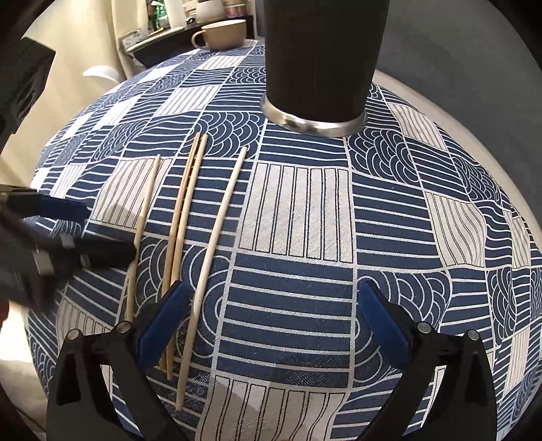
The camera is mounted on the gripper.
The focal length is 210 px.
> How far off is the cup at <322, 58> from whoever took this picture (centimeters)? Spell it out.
Eleven centimetres
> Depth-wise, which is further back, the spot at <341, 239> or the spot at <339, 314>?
The spot at <341, 239>
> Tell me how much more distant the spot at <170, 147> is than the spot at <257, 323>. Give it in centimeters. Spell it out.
Seven centimetres
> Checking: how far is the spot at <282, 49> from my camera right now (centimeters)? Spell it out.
Twelve centimetres
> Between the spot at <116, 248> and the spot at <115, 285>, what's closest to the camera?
The spot at <116, 248>
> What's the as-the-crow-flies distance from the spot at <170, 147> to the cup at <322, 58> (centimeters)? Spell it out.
Fifteen centimetres
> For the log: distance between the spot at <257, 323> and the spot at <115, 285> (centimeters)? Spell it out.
Ten centimetres
